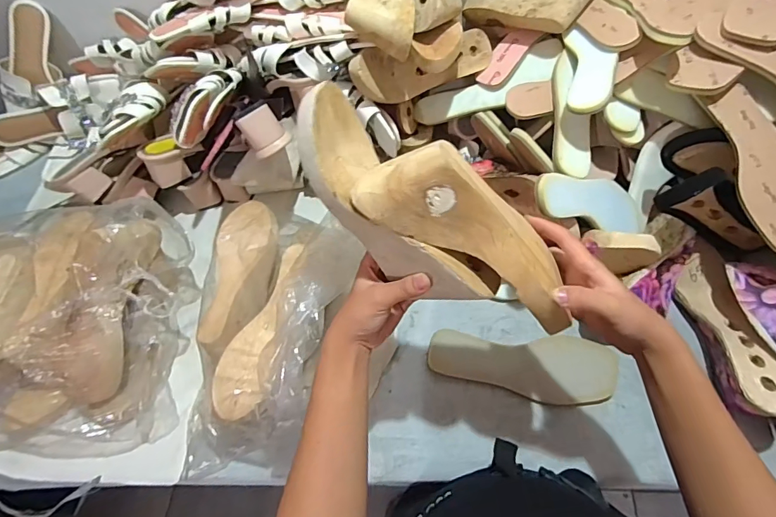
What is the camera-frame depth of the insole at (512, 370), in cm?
57.0
